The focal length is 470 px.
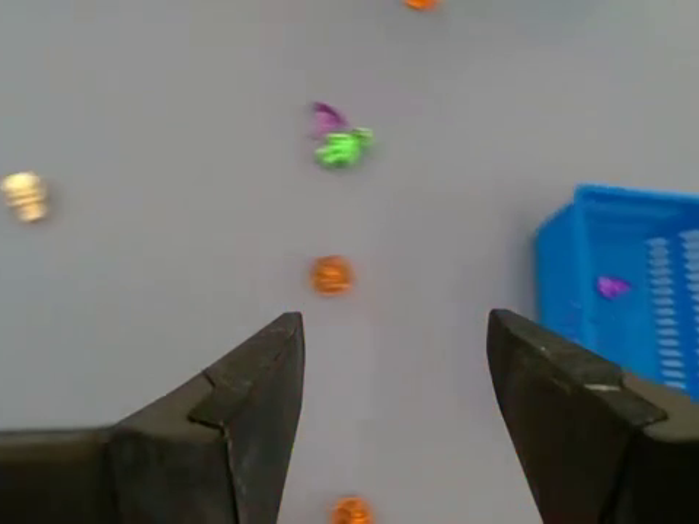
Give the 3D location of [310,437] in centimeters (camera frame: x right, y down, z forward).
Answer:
(-2.2, 9.8, 26.4)

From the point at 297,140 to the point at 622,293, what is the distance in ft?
0.799

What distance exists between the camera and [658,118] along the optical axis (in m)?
0.370

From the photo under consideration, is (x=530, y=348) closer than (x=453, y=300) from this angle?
Yes

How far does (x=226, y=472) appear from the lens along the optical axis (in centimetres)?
5.8

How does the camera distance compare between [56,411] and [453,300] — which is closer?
[56,411]

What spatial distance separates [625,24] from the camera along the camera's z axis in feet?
1.247

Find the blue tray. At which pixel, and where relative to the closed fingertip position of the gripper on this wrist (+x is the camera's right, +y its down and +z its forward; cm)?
(651, 293), offset (20.2, 0.4, 22.0)

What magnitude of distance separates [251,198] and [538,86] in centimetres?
22.9

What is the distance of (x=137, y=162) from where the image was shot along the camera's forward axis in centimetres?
26.9

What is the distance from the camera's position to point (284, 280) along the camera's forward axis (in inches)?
10.87

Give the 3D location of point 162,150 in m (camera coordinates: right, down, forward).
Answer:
(-0.109, -0.065, 0.273)

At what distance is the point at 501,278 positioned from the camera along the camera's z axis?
31.0cm

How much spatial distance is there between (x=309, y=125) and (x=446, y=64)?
11.3 centimetres

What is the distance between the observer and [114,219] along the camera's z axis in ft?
0.854

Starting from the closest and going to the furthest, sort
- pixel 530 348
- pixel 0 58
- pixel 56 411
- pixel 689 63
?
pixel 530 348 < pixel 56 411 < pixel 0 58 < pixel 689 63

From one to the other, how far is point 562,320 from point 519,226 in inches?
2.87

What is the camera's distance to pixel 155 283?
0.259 meters
